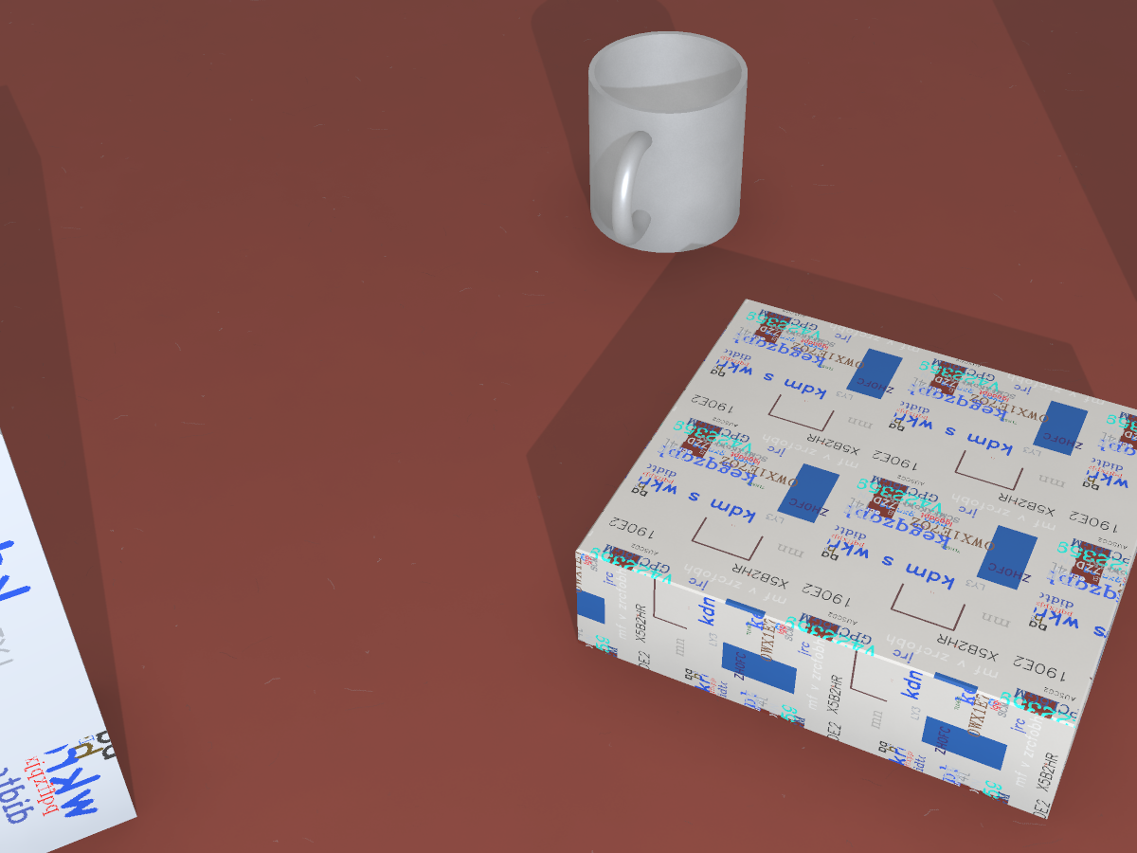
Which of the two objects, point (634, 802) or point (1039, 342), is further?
point (1039, 342)

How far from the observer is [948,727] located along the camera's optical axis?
0.58 metres

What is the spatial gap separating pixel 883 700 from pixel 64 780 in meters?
0.29

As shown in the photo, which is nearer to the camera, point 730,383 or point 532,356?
point 730,383

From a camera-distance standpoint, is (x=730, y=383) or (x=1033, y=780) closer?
(x=1033, y=780)

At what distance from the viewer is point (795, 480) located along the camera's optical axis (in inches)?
25.21

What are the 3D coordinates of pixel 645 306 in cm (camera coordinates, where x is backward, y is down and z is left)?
(-81.2, -6.0, -3.9)

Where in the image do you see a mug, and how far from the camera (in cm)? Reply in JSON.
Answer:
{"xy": [666, 146], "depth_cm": 80.1}

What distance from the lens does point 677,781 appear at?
1.982 feet

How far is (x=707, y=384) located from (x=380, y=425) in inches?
6.37

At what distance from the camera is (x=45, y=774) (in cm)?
56.1

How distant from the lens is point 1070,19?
1.01 meters

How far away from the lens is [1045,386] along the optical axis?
0.68 m

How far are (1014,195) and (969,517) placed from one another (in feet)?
1.02

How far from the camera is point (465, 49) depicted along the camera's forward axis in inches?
39.46

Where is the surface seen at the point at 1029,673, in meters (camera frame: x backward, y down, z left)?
(-0.567, 0.086, -0.161)

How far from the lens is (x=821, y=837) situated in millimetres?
585

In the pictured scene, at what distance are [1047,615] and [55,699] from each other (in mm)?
348
